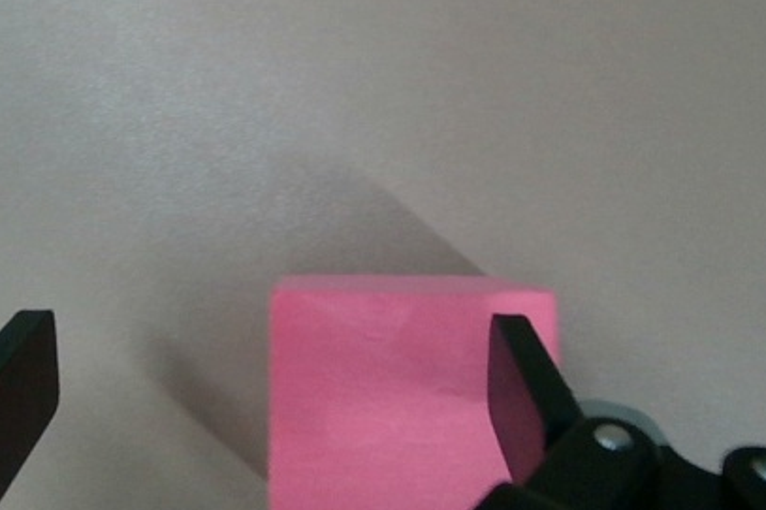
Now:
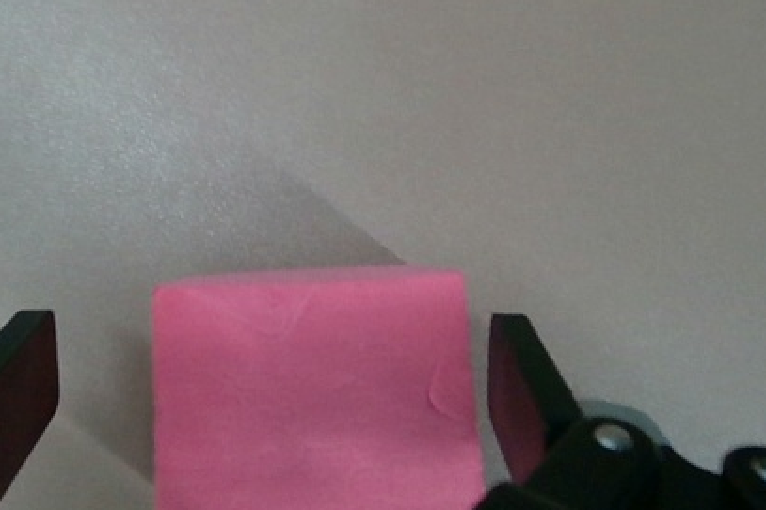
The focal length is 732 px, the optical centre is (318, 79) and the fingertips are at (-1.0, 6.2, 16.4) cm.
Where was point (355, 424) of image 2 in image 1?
[451, 424]
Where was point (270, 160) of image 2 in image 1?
[361, 172]
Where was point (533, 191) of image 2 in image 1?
[610, 211]
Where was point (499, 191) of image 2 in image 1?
[577, 210]
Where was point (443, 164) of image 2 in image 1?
[524, 182]
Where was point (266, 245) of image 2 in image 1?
[355, 251]
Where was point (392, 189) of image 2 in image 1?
[476, 203]
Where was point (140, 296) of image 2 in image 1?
[238, 291]
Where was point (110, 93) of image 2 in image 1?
[215, 101]
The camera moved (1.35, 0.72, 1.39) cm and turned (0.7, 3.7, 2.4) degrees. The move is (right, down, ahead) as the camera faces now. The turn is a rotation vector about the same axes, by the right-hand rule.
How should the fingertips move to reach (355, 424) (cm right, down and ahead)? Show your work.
Same point in image 1: (451, 424)
Lens distortion: small
Corrected for the turn = (451, 424) rotated by (-0.7, -3.7, -2.4) degrees = (418, 427)
Disparity in x = 418 - 355 = 63 px
Pixels from centre = 418 - 318 = 100 px
Depth = (focal length * move right - pixels from centre * move ahead) / disparity = (732 * 1.35 - 100 * 1.39) / 63 = (988.2 - 139) / 63 = 849.2 / 63 = 13.5 cm
Right of the camera = (x - centre x) * depth / focal length = (355 - 318) * 13.5 / 732 = 0.7 cm
Down from the camera = (y - centre y) * depth / focal length = (424 - 79) * 13.5 / 732 = 6.4 cm
From the fingertips = (right, down, depth) - fingertips = (0.7, 6.4, 13.5) - (-1.0, 6.2, 16.4) = (1.7, 0.2, -2.9) cm
If I closed now, would that point be between the fingertips? maybe
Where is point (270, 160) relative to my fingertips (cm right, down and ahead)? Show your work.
Same point in image 1: (361, 172)
Lens distortion: small
Corrected for the turn = (361, 172) rotated by (-0.7, -3.7, -2.4) degrees = (318, 180)
Disparity in x = 318 - 270 = 48 px
Pixels from centre = 318 - 318 = 0 px
Depth = (focal length * move right - pixels from centre * move ahead) / disparity = (732 * 1.35 - 0 * 1.39) / 48 = (988.2 - 0) / 48 = 988.2 / 48 = 20.6 cm
Right of the camera = (x - centre x) * depth / focal length = (270 - 318) * 20.6 / 732 = -1.4 cm
Down from the camera = (y - centre y) * depth / focal length = (160 - 79) * 20.6 / 732 = 2.3 cm
From the fingertips = (right, down, depth) - fingertips = (-1.4, 2.3, 20.6) - (-1.0, 6.2, 16.4) = (-0.4, -3.9, 4.2) cm
If I closed now, would that point be between the fingertips? no
